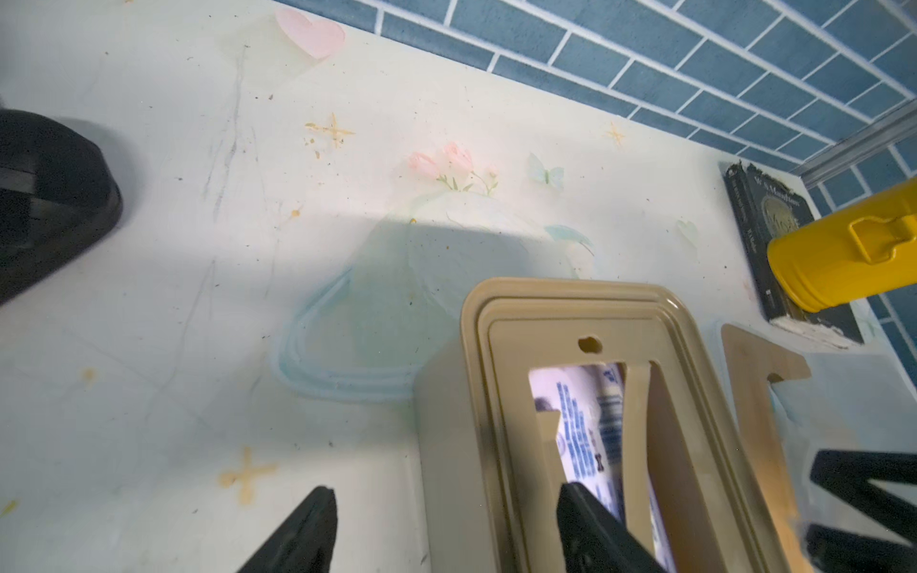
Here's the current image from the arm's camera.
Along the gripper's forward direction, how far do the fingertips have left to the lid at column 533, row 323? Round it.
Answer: approx. 5 cm
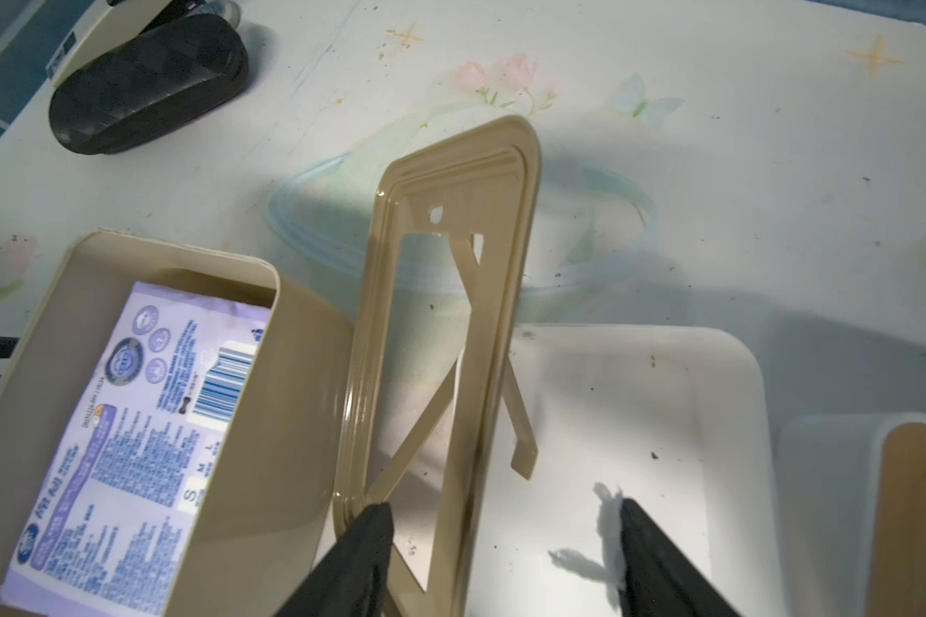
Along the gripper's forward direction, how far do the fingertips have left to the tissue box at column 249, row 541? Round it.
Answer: approx. 3 cm
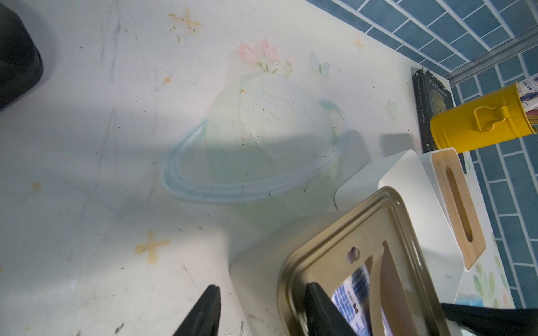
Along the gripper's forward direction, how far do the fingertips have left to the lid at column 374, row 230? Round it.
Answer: approx. 4 cm
